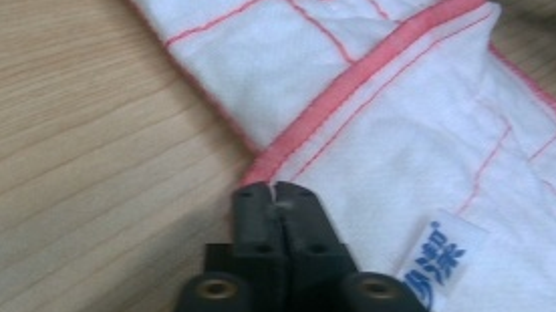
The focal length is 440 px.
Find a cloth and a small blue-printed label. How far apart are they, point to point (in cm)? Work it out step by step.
Cloth: pixel (355, 77), depth ≈ 11.2 cm
Small blue-printed label: pixel (450, 240), depth ≈ 9.6 cm
Offset in the image plane ≈ 4.4 cm
Depth offset = 11.2 - 9.6 = 1.6 cm
Straight-line distance = sqrt(offset in the image plane^2 + depth offset^2) = sqrt(4.4^2 + 1.6^2) = 4.7 cm
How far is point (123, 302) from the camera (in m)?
0.101
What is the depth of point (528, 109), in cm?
17.1
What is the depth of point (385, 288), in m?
0.071
